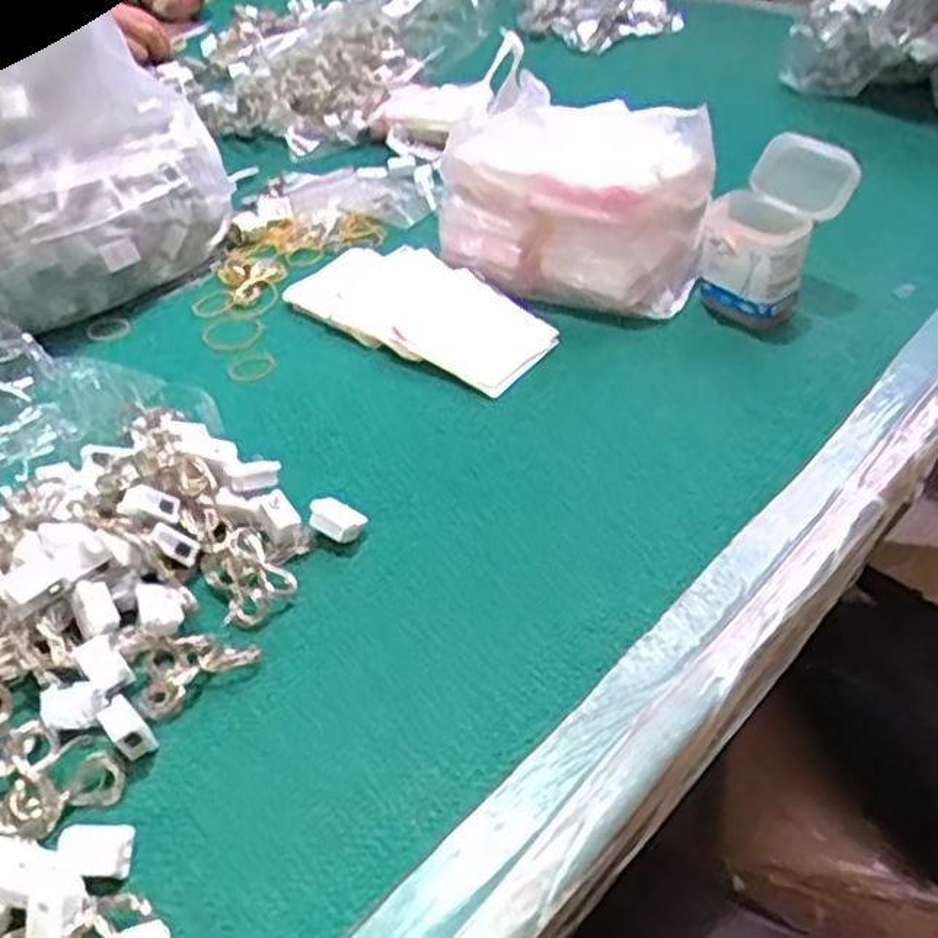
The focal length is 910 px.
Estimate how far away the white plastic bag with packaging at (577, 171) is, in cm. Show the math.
Opposite edges: (442, 154), (702, 239)
Actual size ≈ 19.2 cm
Apparent size = sqrt((702 - 442)^2 + (239 - 154)^2) = 274 px
Distance = focal length * actual size / apparent size = 910 * 19.2 / 274 = 63.8 cm
